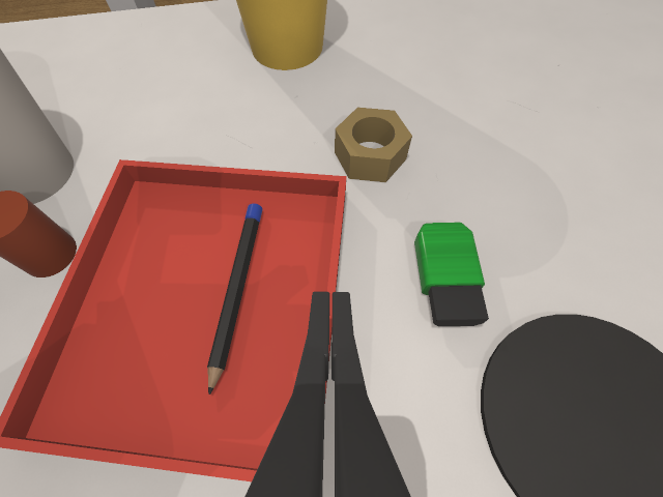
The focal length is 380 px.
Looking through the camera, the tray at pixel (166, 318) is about 7.3 inches away.
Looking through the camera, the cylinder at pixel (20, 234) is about 6.7 inches away.
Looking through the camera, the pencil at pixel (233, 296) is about 7.2 inches away.
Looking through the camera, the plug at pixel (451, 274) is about 7.3 inches away.
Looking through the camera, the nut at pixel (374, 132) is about 9.3 inches away.
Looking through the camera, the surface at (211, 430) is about 6.4 inches away.
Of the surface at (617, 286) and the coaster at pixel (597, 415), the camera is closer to the coaster at pixel (597, 415).
